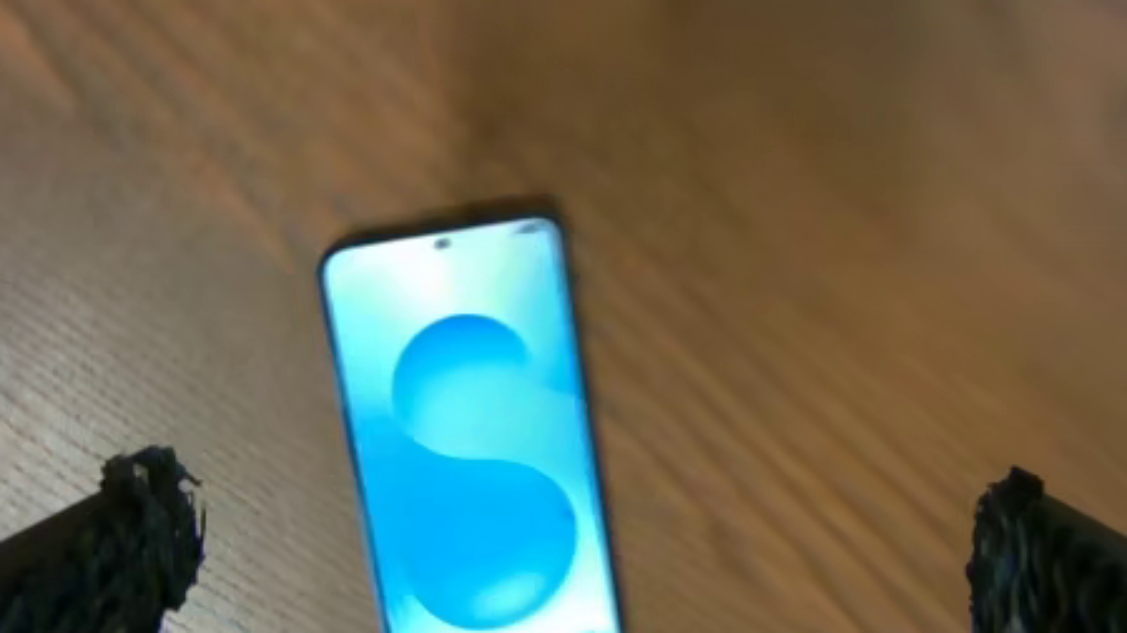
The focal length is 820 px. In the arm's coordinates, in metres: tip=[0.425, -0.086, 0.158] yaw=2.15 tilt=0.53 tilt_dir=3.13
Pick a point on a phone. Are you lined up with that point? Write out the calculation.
Phone: at (450, 310)
Going straight down, the gripper lands at: (413, 342)
Offset right in the image ≈ 0.011 m
Offset up in the image ≈ 0.010 m
Image right, in the arm's axes = (cos(yaw), sin(yaw)) = (cos(2.15), sin(2.15)) = (-0.547, 0.837)
Image up, in the arm's axes = (-sin(yaw), cos(yaw)) = (-0.837, -0.547)
Move = offset right * image right + offset up * image up = 0.011 * (-0.547, 0.837) + 0.010 * (-0.837, -0.547) = (-0.014, 0.004) m
New position = tip + move = (0.425, -0.086) + (-0.014, 0.004) = (0.411, -0.082) m
Length of the move = sqrt((-0.014)^2 + 0.004^2) = 0.015 m
Lined up (within 0.02 m)? 0.015 < 0.02, so yes
